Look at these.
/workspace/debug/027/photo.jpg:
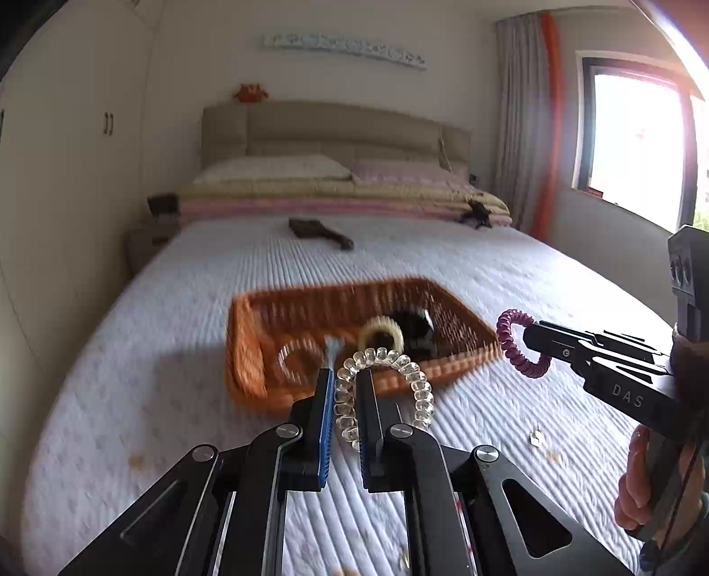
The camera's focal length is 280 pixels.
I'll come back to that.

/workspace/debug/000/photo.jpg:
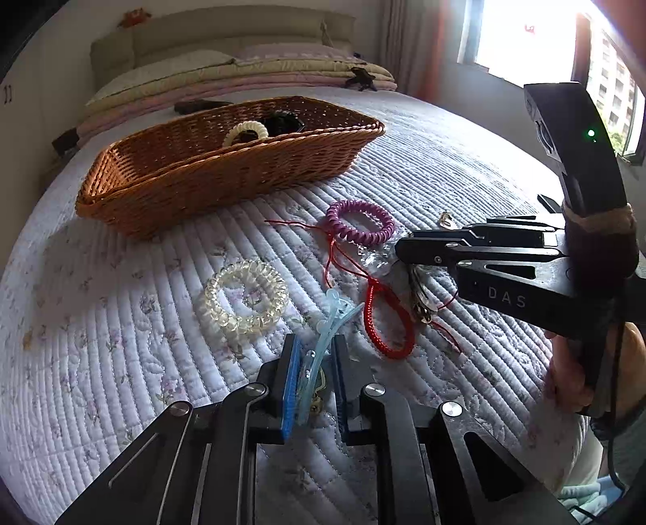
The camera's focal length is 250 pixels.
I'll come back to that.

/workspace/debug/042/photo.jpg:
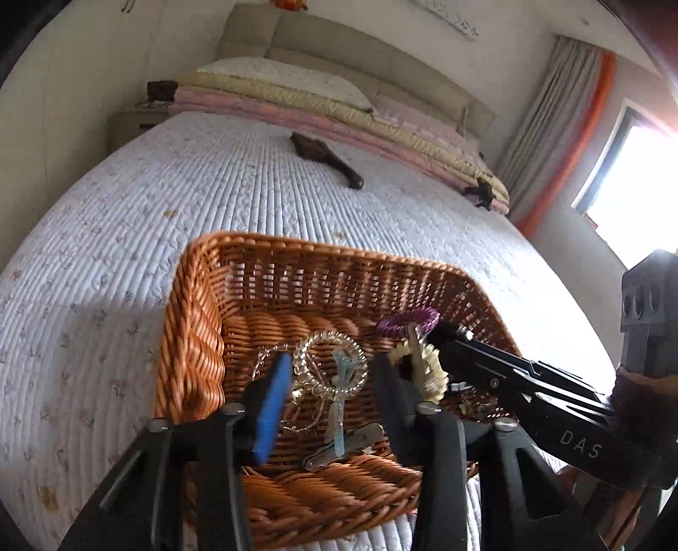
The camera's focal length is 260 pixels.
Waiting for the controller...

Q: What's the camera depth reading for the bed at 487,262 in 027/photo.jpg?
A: 0.748 m
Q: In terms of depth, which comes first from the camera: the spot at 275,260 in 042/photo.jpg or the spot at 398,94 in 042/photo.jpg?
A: the spot at 275,260 in 042/photo.jpg
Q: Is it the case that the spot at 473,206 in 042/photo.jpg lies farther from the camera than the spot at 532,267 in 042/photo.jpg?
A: yes
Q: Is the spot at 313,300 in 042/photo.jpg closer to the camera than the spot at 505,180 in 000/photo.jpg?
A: yes
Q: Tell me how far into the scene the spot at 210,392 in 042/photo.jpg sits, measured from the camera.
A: 0.125 m
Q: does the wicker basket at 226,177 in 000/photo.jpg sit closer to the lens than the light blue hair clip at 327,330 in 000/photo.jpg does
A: no
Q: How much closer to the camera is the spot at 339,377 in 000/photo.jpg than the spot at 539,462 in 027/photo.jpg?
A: 0.102 m
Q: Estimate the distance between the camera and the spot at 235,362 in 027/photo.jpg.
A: 0.213 m
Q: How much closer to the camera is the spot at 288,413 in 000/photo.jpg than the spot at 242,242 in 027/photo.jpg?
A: 0.642 m
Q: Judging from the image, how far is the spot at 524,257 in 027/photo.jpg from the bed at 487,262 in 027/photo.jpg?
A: 0.280 m
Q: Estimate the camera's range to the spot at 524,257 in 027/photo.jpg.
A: 0.886 m
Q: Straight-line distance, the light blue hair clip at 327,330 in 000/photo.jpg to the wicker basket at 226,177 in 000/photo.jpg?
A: 0.130 m
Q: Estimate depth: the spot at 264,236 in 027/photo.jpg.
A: 0.762 m
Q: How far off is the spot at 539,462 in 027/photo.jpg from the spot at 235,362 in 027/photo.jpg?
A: 0.308 m
